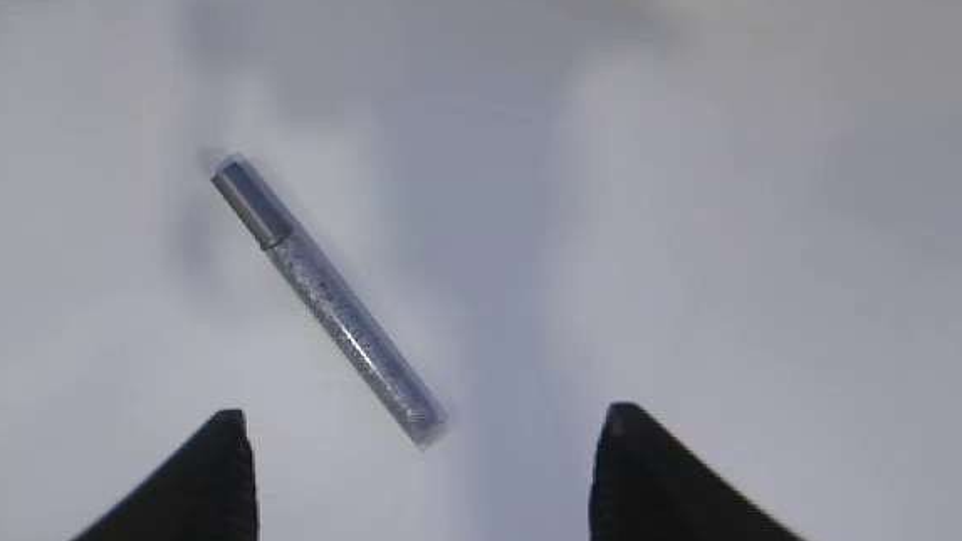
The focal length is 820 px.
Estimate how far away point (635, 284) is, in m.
0.324
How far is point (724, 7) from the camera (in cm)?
31.2
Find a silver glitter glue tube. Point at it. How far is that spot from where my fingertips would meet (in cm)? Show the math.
Where the fingertips would meet: at (420, 431), depth ≈ 12.1 cm
Silver glitter glue tube: at (277, 231), depth ≈ 29.7 cm
Ahead = object depth − fingertip depth = 29.7 − 12.1 = 17.6 cm
Right of the fingertips ≈ -5.3 cm
Down from the fingertips ≈ -3.5 cm
Distance = √(ahead² + right² + down²) = √(17.6² + (-5.3)² + (-3.5)²) = 18.7 cm
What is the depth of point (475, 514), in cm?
33.1
